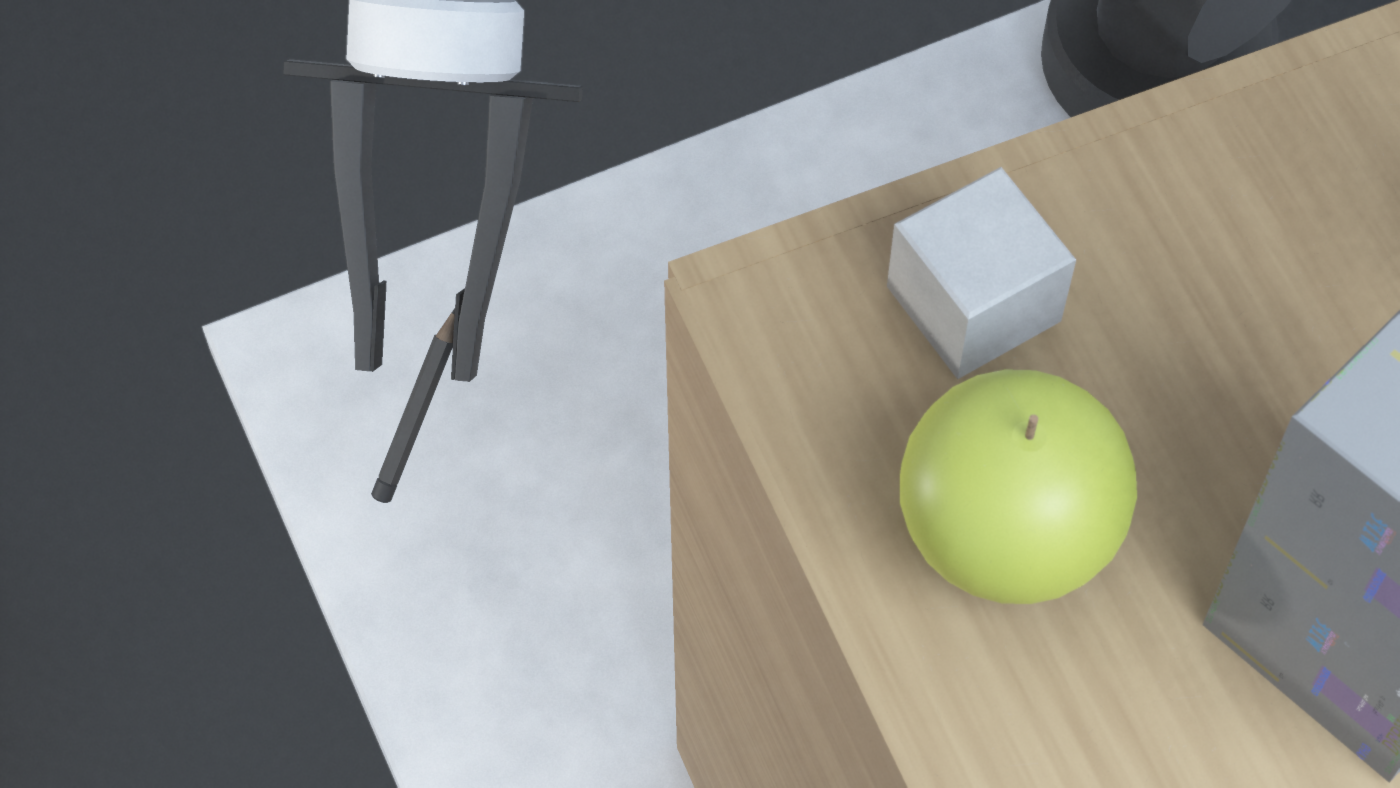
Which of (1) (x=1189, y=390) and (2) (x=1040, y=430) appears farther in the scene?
(1) (x=1189, y=390)

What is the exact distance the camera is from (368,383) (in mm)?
1225

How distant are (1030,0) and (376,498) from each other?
1290mm

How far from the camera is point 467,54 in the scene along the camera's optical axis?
3.271 feet

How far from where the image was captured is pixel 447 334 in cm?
104.7

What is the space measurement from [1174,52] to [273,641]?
0.950m

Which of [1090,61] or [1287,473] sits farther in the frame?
[1090,61]

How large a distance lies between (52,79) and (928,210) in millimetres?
1575

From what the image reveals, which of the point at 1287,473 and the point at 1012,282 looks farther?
the point at 1012,282

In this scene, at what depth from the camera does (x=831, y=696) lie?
762 mm

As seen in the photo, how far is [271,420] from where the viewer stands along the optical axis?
3.988 feet

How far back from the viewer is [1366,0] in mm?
2219

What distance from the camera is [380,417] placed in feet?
3.990

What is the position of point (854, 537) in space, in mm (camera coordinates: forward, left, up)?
(741, -45, -42)

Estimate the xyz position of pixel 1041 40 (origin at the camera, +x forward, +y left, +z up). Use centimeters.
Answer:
(132.1, -17.6, 18.3)

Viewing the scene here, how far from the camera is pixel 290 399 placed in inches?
48.07

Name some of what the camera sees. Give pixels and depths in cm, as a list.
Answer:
- block (979,272): 73.9 cm

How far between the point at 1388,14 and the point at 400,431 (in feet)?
1.436
